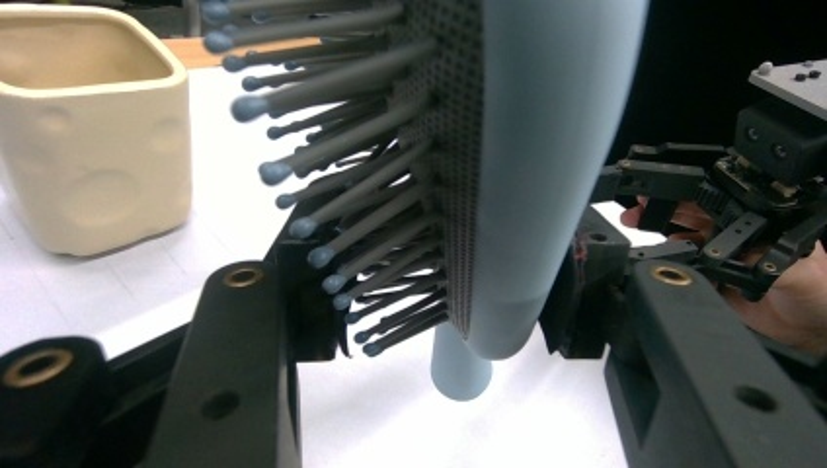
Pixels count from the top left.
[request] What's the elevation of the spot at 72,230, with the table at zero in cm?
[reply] 3.0 centimeters
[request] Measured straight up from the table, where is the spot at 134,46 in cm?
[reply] 9.5 centimeters
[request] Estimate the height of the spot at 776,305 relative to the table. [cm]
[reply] 11.5 centimeters
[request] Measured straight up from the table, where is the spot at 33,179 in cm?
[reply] 6.4 centimeters
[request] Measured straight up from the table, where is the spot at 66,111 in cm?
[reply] 10.1 centimeters
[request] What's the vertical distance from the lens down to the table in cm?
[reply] 23.2 centimeters
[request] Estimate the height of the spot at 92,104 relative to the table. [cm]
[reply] 10.3 centimeters
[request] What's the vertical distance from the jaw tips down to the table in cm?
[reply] 16.6 centimeters
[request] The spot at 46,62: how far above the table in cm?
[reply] 8.2 centimeters
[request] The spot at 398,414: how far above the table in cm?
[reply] 0.0 centimeters
